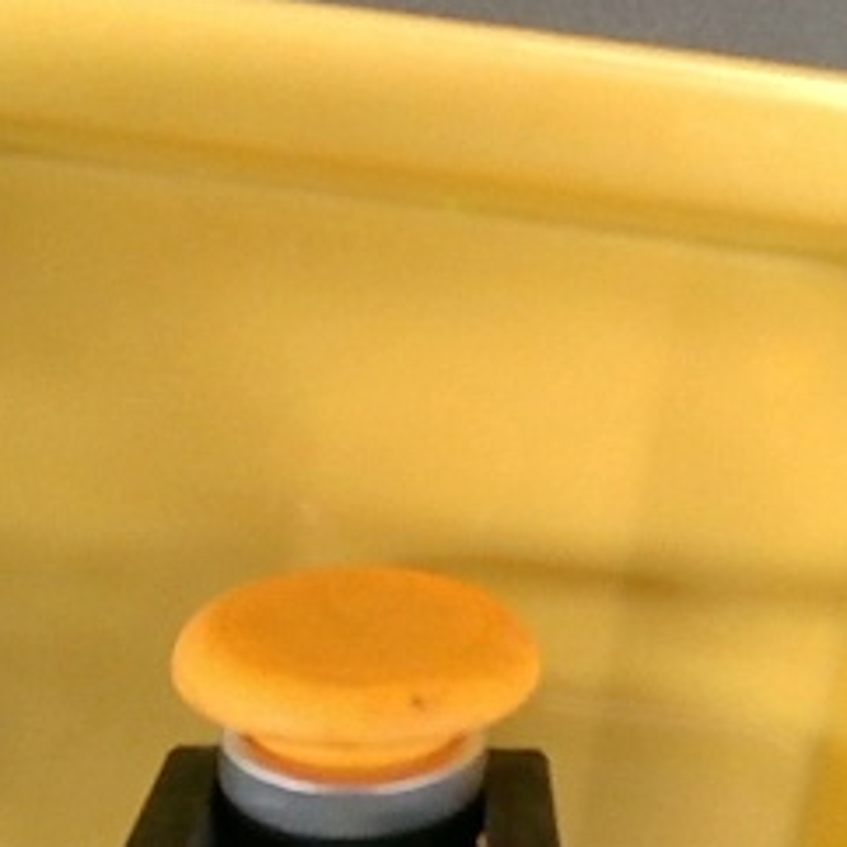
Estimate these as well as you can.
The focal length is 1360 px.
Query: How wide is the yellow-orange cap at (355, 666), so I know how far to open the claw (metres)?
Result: around 0.038 metres
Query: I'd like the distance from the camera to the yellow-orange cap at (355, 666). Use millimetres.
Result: around 139 millimetres
